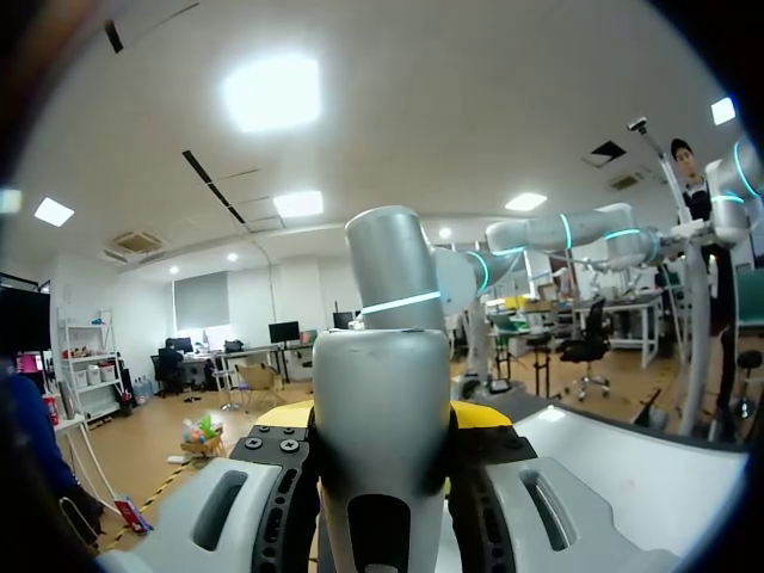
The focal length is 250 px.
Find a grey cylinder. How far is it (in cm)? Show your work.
Pixel: (394, 269)
Edges: (356, 279), (432, 264)
Span in pixels = √((432 − 356)² + (279 − 264)²) = 77 px
Actual span ≈ 8.8 cm
Depth = focal length × actual span ÷ span in pixels = 250 × 8.8 ÷ 77 = 28.6 cm
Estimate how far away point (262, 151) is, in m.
1.767
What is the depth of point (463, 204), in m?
3.784
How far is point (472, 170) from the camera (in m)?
2.717
